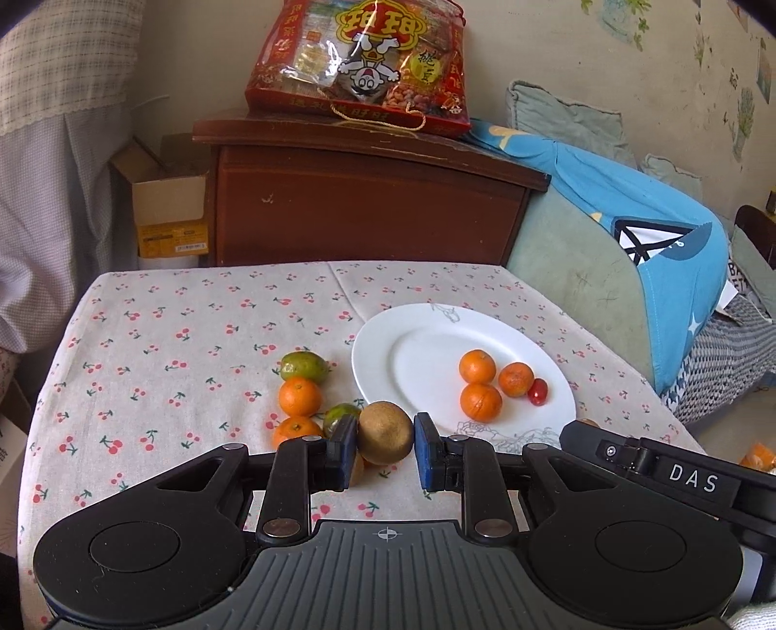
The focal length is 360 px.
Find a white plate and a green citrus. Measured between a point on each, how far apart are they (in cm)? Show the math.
White plate: pixel (417, 359), depth: about 32.0 cm
Green citrus: pixel (303, 367), depth: about 25.7 cm
Offset across the image: about 8.7 cm
Depth offset = 32.0 - 25.7 = 6.3 cm
Distance = sqrt(offset across the image^2 + depth offset^2) = sqrt(8.7^2 + 6.3^2) = 10.7 cm
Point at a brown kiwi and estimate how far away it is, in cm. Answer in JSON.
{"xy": [386, 432], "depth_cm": 13.6}
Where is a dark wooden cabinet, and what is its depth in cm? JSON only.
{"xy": [359, 209], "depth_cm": 43.9}
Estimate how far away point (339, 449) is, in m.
0.109
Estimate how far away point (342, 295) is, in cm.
38.4
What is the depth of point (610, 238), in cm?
39.1
